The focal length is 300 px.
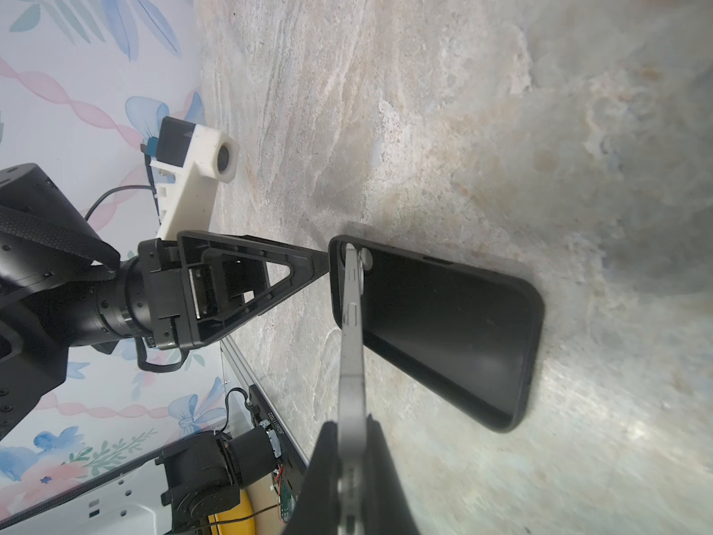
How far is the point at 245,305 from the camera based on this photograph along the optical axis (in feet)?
0.601

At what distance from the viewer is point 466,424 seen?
0.174 meters

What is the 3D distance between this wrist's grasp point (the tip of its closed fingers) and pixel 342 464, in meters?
0.021

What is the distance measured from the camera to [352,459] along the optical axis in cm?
7.4

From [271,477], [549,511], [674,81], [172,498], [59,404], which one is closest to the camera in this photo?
[674,81]

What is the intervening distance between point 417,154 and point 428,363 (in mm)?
118

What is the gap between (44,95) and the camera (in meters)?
0.411

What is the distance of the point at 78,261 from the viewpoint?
0.197 meters

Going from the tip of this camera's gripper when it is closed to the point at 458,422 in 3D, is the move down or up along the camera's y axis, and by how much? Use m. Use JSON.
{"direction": "down", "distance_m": 0.035}

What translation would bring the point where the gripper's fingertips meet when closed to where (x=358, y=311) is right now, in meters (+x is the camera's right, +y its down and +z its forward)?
(0.003, -0.034, 0.031)

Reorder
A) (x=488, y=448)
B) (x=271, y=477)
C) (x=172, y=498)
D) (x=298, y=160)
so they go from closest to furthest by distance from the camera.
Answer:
(x=488, y=448) → (x=298, y=160) → (x=172, y=498) → (x=271, y=477)

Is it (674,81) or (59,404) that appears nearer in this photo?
(674,81)

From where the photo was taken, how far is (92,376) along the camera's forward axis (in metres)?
0.537

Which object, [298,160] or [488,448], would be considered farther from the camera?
[298,160]

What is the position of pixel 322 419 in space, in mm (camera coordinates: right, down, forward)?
(-37, 154, 323)

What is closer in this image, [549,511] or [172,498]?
[549,511]

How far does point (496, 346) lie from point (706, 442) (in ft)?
0.227

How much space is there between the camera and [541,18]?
11.5 centimetres

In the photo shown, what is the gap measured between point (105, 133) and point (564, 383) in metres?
0.633

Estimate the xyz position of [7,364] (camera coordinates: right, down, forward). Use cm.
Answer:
(-22.3, 5.8, 18.5)

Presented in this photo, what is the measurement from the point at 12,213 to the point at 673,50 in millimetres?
299

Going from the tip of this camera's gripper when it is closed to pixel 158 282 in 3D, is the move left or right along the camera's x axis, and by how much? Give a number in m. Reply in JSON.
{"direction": "left", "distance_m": 0.116}

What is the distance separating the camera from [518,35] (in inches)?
4.81

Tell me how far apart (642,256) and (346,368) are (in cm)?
10.6

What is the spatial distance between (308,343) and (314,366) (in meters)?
0.024

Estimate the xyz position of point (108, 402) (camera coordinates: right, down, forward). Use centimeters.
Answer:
(-48.2, 24.6, 57.1)

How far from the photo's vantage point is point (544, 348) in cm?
13.4
